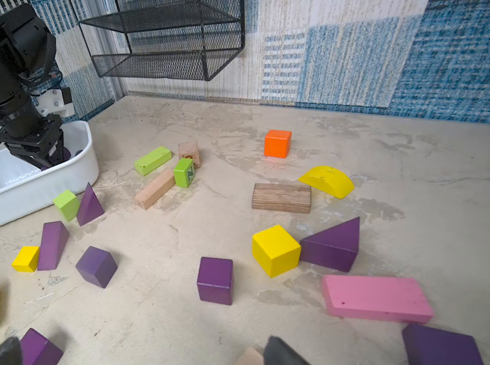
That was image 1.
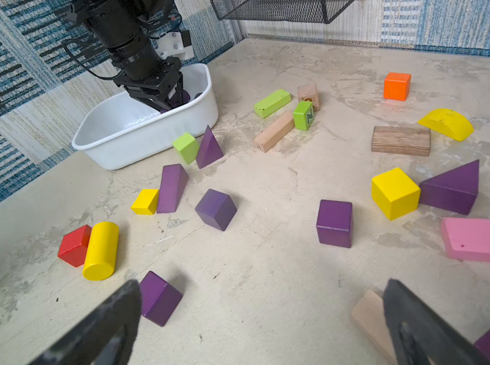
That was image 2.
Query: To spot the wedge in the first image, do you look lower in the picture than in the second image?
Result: Yes
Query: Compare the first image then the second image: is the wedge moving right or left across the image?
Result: Right
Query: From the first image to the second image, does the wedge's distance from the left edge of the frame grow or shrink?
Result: Grow
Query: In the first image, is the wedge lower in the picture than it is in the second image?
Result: Yes
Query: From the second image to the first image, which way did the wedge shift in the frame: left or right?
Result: Left
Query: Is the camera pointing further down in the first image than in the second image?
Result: No
